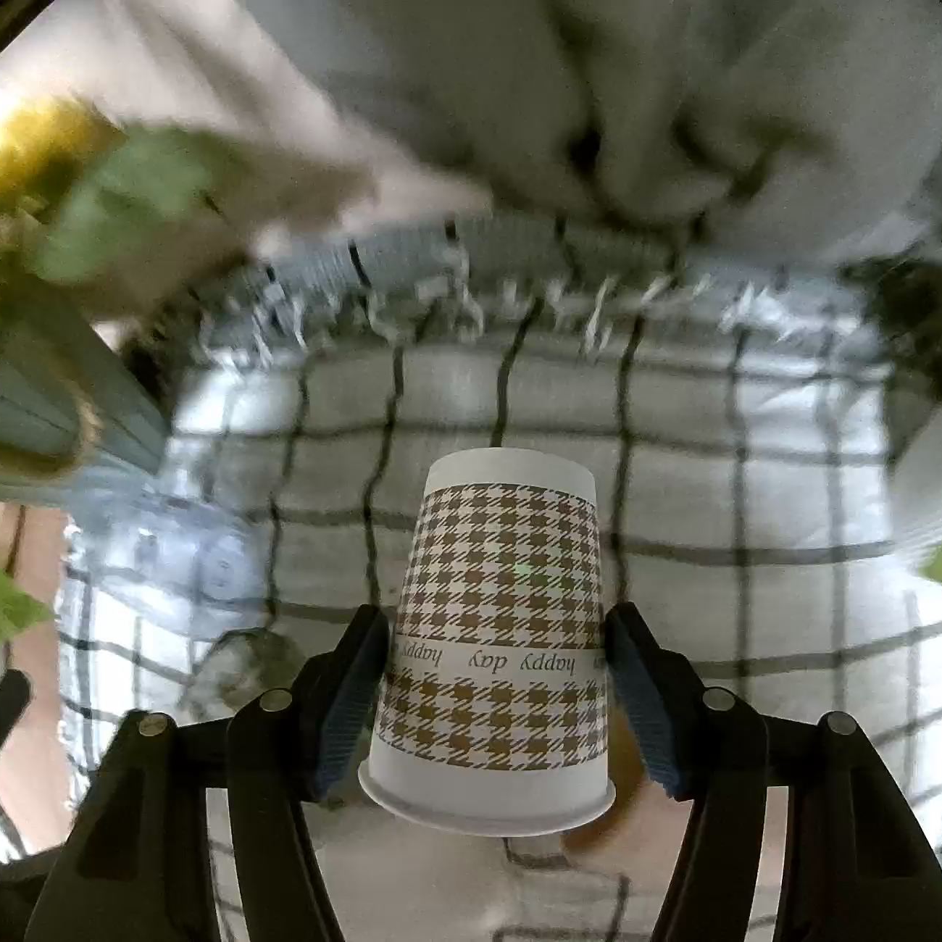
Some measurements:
Hey, how wide's the white paper cup? Answer in centimetres.
roughly 5.1 cm
Tell me which of the white paper cup and the checked cloth is more distant from the lens.
the checked cloth
